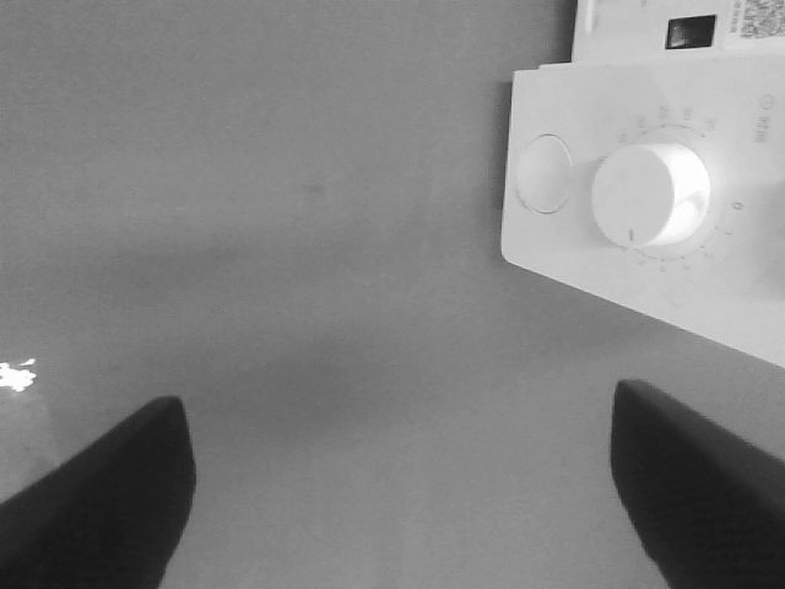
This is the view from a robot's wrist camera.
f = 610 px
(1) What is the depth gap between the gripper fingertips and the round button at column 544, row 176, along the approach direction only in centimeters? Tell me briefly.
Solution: Still 16.3 centimetres.
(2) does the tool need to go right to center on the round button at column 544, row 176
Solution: Yep.
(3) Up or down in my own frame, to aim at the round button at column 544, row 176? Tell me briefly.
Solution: In the picture, up.
